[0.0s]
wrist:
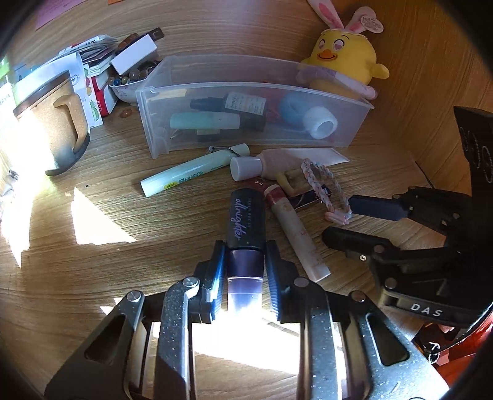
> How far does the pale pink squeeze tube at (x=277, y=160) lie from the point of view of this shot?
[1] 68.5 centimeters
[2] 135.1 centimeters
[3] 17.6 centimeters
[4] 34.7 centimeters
3
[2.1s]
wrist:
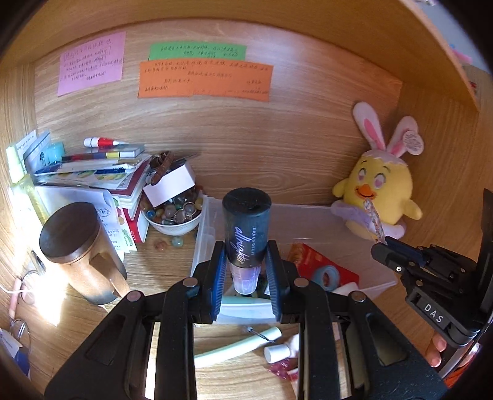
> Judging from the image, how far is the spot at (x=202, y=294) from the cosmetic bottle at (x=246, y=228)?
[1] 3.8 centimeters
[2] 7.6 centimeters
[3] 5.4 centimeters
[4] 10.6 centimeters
1
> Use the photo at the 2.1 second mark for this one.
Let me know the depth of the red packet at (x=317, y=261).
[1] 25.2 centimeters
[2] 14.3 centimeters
1
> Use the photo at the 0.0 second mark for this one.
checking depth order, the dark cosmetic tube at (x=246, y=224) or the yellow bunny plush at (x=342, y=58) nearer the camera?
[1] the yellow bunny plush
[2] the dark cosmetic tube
2
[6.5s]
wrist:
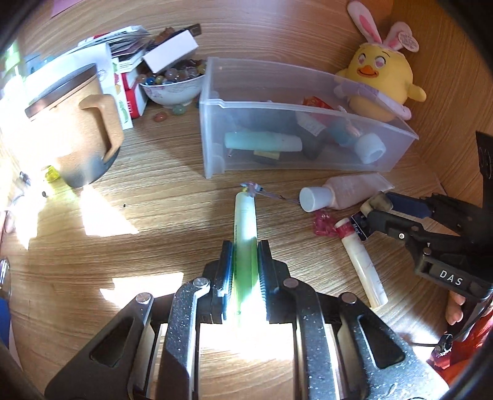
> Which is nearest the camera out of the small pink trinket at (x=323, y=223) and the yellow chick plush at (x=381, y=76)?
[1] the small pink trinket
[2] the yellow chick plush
1
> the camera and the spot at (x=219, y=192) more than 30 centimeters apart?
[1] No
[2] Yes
1
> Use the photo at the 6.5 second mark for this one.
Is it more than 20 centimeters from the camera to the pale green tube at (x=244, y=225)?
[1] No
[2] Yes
1
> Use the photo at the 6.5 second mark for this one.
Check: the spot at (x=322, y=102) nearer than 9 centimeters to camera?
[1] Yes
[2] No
2
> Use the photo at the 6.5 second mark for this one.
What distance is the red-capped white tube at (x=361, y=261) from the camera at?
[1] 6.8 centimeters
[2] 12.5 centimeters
2
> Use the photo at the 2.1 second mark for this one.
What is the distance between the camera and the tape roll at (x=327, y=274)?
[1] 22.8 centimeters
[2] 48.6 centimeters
1
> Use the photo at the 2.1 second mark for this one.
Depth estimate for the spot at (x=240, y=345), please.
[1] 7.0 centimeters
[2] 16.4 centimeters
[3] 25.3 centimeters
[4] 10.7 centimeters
2
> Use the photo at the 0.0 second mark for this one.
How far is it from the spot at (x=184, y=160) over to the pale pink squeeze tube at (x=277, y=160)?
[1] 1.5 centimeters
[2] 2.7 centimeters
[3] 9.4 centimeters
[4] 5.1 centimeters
3
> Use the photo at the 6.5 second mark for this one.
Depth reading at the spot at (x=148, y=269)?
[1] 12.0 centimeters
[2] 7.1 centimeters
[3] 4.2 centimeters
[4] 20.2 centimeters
1
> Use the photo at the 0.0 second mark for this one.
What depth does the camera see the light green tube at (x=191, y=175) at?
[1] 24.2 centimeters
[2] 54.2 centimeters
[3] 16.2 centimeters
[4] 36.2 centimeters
3
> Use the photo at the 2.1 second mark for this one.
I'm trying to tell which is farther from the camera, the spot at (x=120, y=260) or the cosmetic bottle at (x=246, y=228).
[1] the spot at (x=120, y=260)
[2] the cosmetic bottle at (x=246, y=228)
1
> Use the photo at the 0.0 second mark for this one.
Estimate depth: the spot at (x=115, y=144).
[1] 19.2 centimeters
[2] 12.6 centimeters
1
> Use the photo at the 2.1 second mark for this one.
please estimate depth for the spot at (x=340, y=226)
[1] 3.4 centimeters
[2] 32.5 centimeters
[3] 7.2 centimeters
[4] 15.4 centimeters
2
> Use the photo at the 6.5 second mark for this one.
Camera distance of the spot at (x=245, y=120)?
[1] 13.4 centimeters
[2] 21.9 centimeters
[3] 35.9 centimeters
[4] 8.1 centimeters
1
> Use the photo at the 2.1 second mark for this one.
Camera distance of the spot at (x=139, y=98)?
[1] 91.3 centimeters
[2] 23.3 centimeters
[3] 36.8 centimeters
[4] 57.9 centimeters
2
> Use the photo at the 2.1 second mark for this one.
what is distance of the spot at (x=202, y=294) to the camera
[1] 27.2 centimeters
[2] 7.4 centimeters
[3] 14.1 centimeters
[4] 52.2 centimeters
2
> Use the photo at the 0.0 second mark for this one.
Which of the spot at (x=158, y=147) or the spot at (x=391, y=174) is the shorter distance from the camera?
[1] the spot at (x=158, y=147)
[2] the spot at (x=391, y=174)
1
